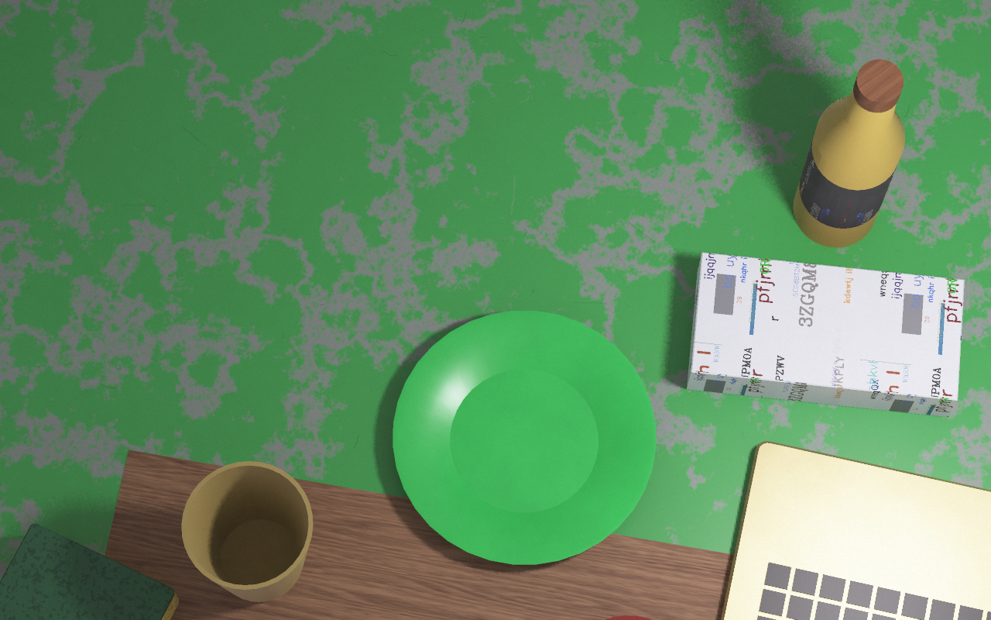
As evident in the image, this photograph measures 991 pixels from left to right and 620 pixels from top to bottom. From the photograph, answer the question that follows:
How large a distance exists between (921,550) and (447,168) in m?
0.435

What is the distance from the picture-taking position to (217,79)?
75.08 inches

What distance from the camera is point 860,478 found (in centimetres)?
180.0

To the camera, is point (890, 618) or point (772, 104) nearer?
point (890, 618)

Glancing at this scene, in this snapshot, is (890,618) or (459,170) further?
(459,170)

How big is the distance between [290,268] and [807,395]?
378 mm

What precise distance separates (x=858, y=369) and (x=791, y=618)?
6.99 inches

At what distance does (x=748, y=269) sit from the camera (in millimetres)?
1816

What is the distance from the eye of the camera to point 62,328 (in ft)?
6.058

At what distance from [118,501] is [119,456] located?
0.105 ft

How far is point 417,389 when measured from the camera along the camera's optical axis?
181.7 cm

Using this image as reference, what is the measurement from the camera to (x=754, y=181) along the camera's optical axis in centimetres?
188.2

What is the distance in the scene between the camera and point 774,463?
1.803 m

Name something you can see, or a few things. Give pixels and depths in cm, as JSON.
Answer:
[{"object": "plate", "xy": [524, 437], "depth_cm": 181.7}, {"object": "cup", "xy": [248, 529], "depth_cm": 179.6}]

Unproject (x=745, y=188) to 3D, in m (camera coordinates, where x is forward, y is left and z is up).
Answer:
(1.881, -0.181, 0.088)

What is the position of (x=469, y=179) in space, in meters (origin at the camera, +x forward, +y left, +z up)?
(1.883, 0.019, 0.095)

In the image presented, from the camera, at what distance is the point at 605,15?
192.4cm
